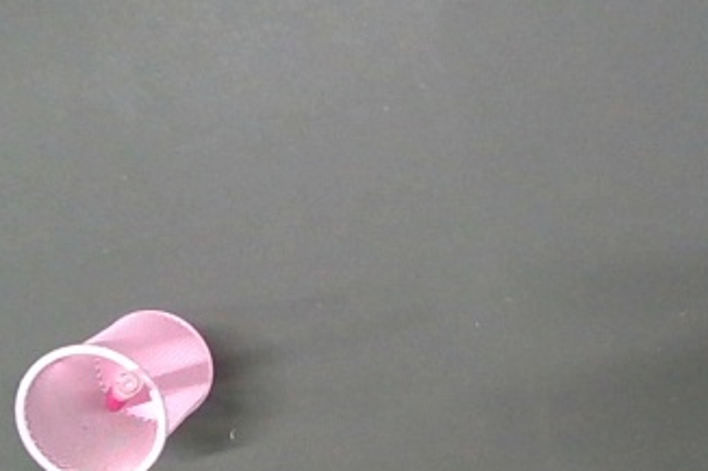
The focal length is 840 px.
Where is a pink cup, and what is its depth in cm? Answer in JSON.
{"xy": [103, 402], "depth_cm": 56.9}
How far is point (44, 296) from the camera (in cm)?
57.8
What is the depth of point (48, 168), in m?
0.56
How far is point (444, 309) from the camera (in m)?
0.57
